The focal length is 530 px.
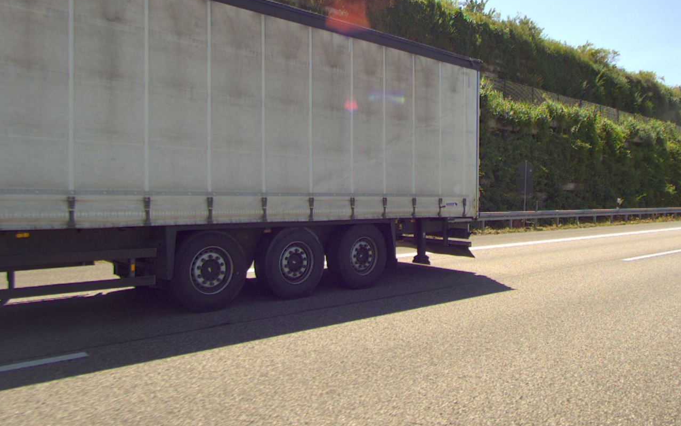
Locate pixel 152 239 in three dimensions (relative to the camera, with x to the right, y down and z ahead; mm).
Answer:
(-2381, 314, 6774)

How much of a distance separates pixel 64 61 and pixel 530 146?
27.0 meters

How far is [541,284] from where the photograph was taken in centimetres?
860

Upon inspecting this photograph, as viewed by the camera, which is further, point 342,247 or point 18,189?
point 342,247

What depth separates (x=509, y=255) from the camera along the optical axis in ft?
41.3

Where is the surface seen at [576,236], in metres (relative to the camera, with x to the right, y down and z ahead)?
(8.23, 0.78, 18.27)

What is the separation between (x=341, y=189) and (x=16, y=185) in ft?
13.7

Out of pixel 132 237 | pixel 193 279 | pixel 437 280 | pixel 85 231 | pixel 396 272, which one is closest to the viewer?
pixel 85 231

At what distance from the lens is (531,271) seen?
9983 millimetres

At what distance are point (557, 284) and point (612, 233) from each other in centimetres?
1283

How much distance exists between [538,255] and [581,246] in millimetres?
3026

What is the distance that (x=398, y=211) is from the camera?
8825mm

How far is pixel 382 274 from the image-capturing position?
28.5 ft

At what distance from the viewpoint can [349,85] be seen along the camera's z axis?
805 cm

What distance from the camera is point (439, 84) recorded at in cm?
940

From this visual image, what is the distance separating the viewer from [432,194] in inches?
368

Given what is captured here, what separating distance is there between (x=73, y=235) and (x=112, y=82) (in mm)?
1750

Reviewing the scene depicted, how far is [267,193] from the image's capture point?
7270 millimetres

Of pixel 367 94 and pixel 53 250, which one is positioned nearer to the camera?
pixel 53 250

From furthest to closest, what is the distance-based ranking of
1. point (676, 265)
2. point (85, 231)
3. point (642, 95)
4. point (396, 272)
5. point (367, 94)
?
point (642, 95) > point (676, 265) > point (396, 272) > point (367, 94) > point (85, 231)

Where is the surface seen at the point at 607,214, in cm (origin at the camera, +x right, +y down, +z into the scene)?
(1649, 5, 3234)

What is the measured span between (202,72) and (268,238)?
8.24ft

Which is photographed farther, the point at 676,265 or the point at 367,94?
the point at 676,265
